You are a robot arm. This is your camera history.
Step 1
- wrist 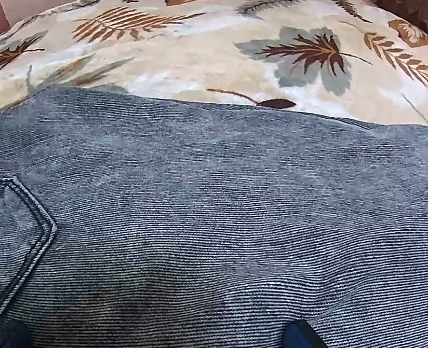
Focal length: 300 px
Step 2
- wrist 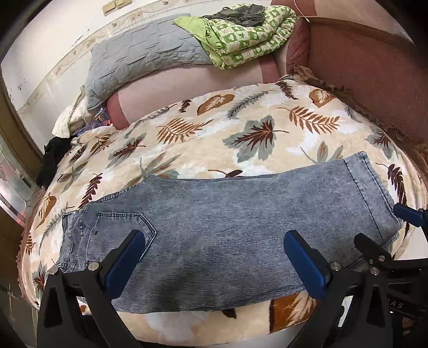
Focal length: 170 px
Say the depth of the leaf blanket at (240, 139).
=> Around 35.9 cm
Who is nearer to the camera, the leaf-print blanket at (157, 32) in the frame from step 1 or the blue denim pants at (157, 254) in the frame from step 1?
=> The blue denim pants
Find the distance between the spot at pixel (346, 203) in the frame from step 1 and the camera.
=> Around 13.8 cm
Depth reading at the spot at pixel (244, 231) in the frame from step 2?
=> Around 20.8 cm
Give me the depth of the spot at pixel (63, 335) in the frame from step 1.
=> Around 8.6 cm
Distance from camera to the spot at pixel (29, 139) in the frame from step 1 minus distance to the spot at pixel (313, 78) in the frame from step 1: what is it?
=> Around -8.4 cm
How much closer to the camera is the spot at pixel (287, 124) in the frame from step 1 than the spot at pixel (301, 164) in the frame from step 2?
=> 9.4 cm
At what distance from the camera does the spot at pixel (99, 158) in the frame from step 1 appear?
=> Around 15.4 cm
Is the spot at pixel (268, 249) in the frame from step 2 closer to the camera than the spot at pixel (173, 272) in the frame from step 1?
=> No
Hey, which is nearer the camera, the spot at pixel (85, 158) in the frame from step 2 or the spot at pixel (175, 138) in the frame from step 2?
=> The spot at pixel (175, 138) in the frame from step 2
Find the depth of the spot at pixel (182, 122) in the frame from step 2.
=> Around 48.1 cm
